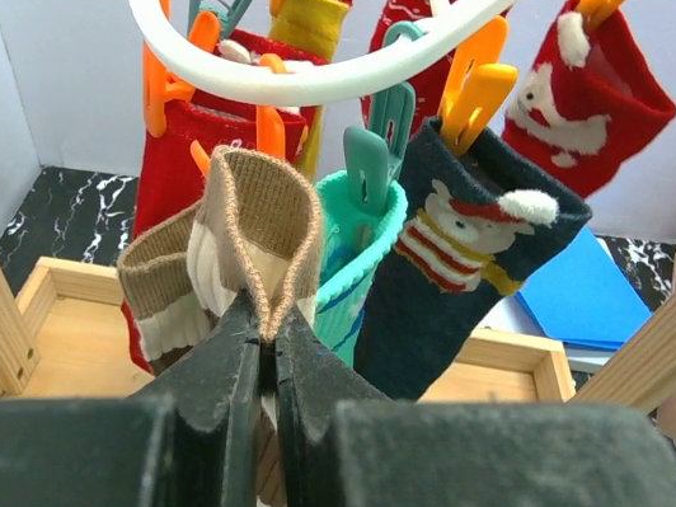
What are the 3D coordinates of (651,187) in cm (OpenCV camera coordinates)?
(41.2, -8.8, 77.2)

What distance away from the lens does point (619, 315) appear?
26.21 inches

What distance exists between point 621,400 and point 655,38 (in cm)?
42.0

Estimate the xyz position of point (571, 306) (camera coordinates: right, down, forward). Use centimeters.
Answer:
(26.5, 6.1, 66.3)

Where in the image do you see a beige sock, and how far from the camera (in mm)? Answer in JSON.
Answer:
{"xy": [256, 216], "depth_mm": 137}

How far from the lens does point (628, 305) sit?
26.96 inches

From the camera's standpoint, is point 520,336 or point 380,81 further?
point 520,336

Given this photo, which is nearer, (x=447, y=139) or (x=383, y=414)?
(x=383, y=414)

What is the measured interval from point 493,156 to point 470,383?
1.396 feet

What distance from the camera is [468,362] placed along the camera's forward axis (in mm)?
619

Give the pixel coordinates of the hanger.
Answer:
(308, 83)

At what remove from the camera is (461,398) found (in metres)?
0.592

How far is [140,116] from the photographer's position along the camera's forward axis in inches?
27.44

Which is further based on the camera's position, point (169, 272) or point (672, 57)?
point (672, 57)

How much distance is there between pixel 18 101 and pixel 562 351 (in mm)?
724

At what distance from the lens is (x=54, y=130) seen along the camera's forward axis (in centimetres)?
71.5

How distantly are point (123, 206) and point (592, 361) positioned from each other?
1.974 ft

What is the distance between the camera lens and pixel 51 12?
0.599m

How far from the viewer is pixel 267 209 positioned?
0.138 metres
